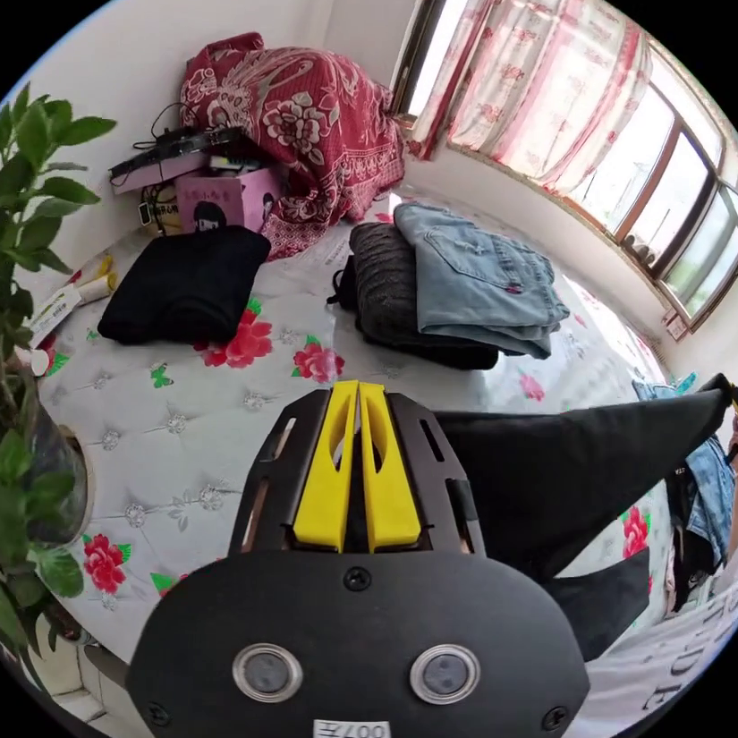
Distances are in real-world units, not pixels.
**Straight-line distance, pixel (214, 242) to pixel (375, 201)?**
872 mm

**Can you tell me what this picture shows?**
A gripper is held over a white, flower-patterned surface with folded clothes on it, with a leafy plant to the left and a curtained window at the upper right.

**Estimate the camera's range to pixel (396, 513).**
63 mm

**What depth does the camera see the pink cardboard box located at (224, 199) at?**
420 mm

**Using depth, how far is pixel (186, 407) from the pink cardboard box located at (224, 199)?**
442 mm

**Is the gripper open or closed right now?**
Closed, or very nearly so.

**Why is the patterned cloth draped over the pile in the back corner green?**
It isn't green; the draped cloth is dark red with a pale floral pattern.

